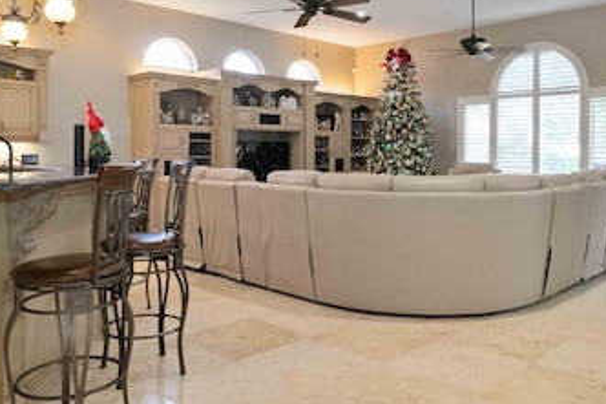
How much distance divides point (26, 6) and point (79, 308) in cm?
571

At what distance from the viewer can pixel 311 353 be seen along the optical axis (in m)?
3.33

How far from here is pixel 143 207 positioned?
3.55 meters

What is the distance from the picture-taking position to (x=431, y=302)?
3968mm

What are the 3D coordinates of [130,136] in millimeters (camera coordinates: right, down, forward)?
(-2438, -946, 7600)

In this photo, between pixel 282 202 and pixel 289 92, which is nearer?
pixel 282 202

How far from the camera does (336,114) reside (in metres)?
10.1

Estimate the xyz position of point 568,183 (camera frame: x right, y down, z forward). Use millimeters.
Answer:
(2331, -170, 4697)

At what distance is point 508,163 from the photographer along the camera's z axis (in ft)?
28.8

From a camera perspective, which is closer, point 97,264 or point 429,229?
point 97,264

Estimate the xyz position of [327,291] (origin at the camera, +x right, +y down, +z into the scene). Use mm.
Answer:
(194, 688, 4254)

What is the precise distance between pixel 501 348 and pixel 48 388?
2.62m

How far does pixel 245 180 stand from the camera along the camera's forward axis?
16.0 ft

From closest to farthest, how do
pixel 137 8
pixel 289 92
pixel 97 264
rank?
pixel 97 264 → pixel 137 8 → pixel 289 92

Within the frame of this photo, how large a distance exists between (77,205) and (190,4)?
5342mm

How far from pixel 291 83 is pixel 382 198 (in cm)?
540

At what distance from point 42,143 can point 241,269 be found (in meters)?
3.52

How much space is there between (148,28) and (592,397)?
711 cm

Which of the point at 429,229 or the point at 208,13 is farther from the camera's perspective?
the point at 208,13

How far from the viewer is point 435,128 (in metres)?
9.65

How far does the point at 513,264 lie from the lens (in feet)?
13.1

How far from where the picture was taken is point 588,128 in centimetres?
781

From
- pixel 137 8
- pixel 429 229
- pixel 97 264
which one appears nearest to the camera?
pixel 97 264
